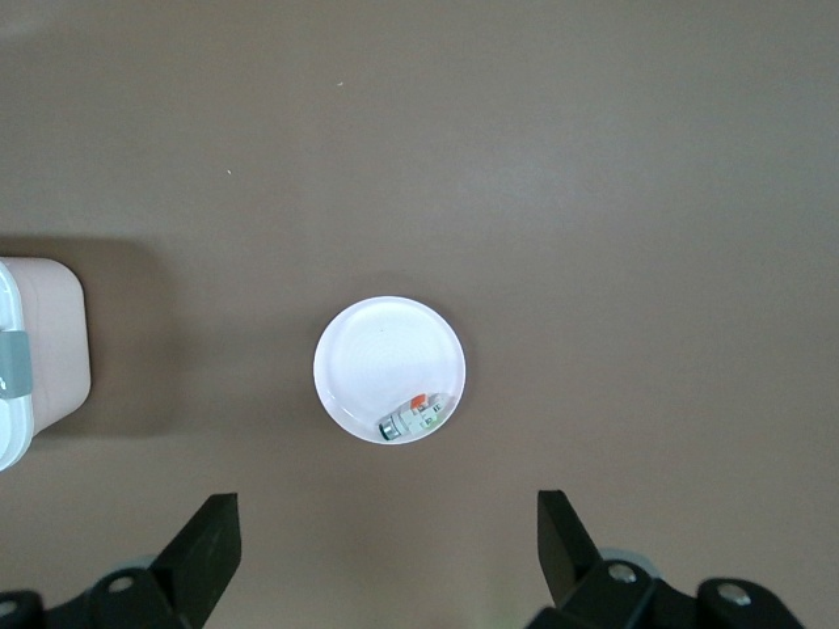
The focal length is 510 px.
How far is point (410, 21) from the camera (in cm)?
57.5
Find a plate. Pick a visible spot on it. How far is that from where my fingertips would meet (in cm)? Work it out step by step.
Where the fingertips would meet: pixel (389, 501), depth ≈ 16.4 cm
Plate: pixel (388, 350), depth ≈ 62.8 cm
Forward = object depth - fingertip depth = 62.8 - 16.4 = 46.4 cm
Right of the fingertips ≈ -3.1 cm
Down from the fingertips ≈ -1.8 cm
Straight-line distance = √(forward² + right² + down²) = √(46.4² + (-3.1)² + (-1.8)²) = 46.5 cm
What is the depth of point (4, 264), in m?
0.491
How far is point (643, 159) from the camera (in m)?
0.589
